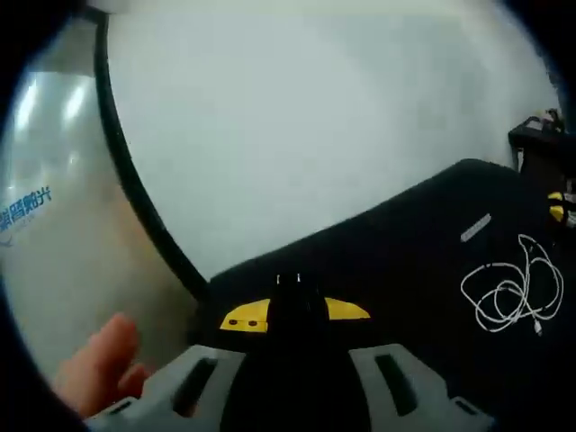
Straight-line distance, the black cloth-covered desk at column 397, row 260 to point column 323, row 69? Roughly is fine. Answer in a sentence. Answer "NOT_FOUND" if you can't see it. My estimate is 54cm.
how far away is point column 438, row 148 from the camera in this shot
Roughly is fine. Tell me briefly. Maybe 53cm.
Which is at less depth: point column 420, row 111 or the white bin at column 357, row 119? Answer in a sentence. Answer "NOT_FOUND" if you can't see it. NOT_FOUND
